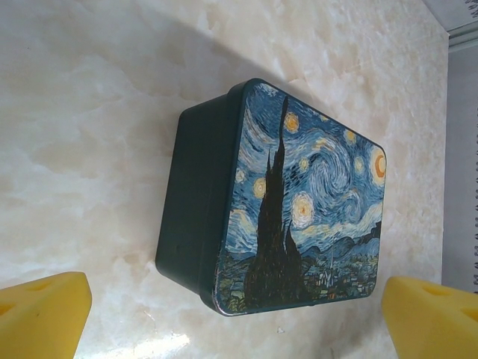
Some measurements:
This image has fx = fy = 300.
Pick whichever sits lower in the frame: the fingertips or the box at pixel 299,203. the fingertips
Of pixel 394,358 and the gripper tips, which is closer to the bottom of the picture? pixel 394,358
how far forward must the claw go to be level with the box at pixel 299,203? 9 cm
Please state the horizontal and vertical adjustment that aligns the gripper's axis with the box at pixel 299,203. right by 4 cm, down by 2 cm
